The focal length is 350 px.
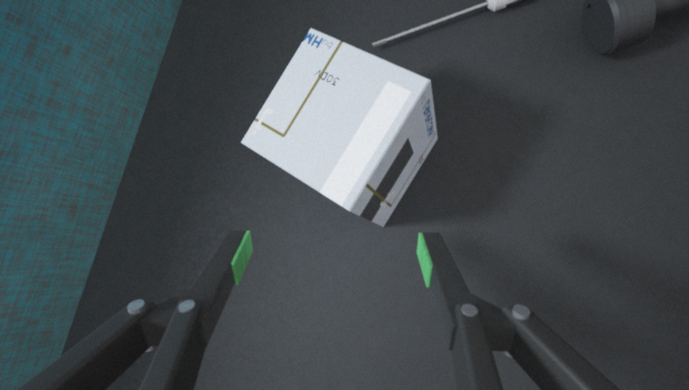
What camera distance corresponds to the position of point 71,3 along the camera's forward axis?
0.361 metres

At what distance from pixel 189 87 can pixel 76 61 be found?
6.80 inches

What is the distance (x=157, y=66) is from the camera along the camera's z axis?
468 mm

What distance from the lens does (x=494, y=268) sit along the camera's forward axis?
215 mm

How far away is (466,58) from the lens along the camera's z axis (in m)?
0.242

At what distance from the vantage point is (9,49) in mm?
324

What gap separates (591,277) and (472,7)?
0.186 metres

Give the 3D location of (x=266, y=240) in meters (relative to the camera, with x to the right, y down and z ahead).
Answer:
(-0.058, 0.034, 0.263)

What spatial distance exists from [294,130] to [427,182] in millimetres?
104

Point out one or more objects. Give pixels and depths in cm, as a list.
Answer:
- box [347, 125]: 16.7 cm
- screwdriver [489, 3]: 23.5 cm

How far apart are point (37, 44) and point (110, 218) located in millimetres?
194

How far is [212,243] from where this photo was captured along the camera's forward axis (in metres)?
0.276

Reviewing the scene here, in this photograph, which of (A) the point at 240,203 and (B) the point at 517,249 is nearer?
(B) the point at 517,249

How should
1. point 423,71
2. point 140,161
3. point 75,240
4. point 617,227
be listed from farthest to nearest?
point 75,240 → point 140,161 → point 423,71 → point 617,227

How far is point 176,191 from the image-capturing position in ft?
0.967

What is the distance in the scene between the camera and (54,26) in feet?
1.157

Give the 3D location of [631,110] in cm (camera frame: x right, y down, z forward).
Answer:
(17.0, -5.0, 20.8)

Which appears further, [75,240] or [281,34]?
[75,240]
